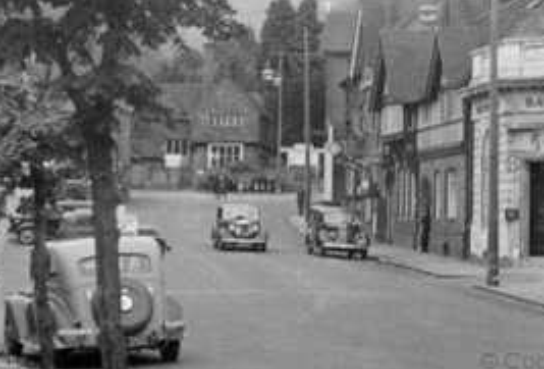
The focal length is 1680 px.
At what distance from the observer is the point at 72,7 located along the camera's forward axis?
621 inches

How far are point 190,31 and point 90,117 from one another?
1484 mm

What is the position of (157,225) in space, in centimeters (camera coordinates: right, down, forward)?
(-503, 179, 7435)

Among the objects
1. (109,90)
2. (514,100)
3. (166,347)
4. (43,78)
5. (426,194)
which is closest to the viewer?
(109,90)

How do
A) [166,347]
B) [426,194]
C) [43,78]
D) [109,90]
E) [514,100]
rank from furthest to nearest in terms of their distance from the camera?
1. [426,194]
2. [514,100]
3. [166,347]
4. [43,78]
5. [109,90]

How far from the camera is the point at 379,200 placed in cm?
7900

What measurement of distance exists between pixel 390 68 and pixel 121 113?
58463 mm

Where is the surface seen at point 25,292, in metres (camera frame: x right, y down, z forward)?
(-3.90, 1.71, 26.79)

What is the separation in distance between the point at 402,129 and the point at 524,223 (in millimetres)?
18515

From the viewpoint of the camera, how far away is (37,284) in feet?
71.6

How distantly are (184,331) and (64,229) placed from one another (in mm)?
20261

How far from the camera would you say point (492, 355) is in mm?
26545

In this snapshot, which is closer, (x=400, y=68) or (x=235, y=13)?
(x=235, y=13)

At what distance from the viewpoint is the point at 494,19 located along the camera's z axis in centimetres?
4630

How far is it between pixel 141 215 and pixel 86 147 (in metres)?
64.0

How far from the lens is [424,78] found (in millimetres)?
72555

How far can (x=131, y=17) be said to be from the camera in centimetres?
1577

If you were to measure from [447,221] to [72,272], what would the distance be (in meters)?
40.9

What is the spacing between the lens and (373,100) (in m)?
79.6

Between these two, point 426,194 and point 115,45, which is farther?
point 426,194

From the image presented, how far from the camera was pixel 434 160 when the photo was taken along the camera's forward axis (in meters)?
68.4

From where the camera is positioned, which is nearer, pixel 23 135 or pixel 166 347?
pixel 23 135

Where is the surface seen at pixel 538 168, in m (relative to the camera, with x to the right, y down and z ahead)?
(9.10, -0.55, 56.96)
